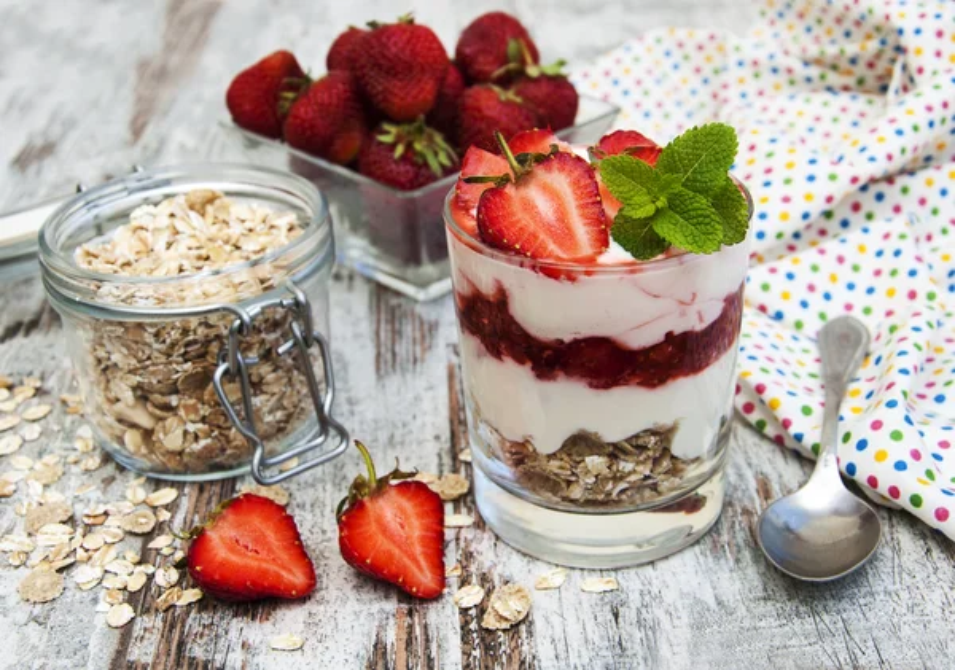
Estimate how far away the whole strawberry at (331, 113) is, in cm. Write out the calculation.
Opposite edges: (337, 71), (337, 164)
True span across the line of sight ≈ 3.4 cm
Apparent span = 164 - 71 = 93 px
Focal length ≈ 1790 px
Depth = focal length · true span / apparent span = 1790 · 3.4 / 93 = 65.4 cm
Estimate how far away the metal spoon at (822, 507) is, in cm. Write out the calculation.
Opposite edges: (867, 327), (787, 575)
True span across the line of sight ≈ 7.3 cm
Apparent span = √((867 - 787)² + (575 - 327)²) = 261 px
Depth = focal length · true span / apparent span = 1790 · 7.3 / 261 = 50.1 cm
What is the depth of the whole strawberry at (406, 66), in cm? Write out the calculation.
Opposite edges: (401, 21), (401, 122)
True span across the line of sight ≈ 3.6 cm
Apparent span = 122 - 21 = 101 px
Depth = focal length · true span / apparent span = 1790 · 3.6 / 101 = 63.8 cm
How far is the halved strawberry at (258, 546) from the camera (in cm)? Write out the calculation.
Opposite edges: (186, 562), (313, 563)
True span across the line of sight ≈ 3.5 cm
Apparent span = √((313 - 186)² + (563 - 562)²) = 127 px
Depth = focal length · true span / apparent span = 1790 · 3.5 / 127 = 49.3 cm
